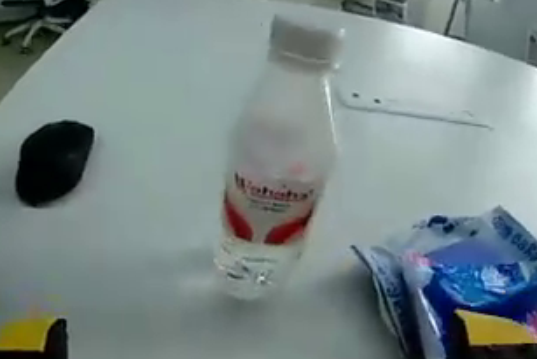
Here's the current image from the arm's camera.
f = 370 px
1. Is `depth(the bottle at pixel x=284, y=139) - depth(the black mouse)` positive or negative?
Negative
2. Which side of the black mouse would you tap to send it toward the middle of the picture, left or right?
Left
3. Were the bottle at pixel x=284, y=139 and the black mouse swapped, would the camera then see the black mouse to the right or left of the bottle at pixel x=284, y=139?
Right
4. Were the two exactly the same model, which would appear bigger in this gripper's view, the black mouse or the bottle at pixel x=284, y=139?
The bottle
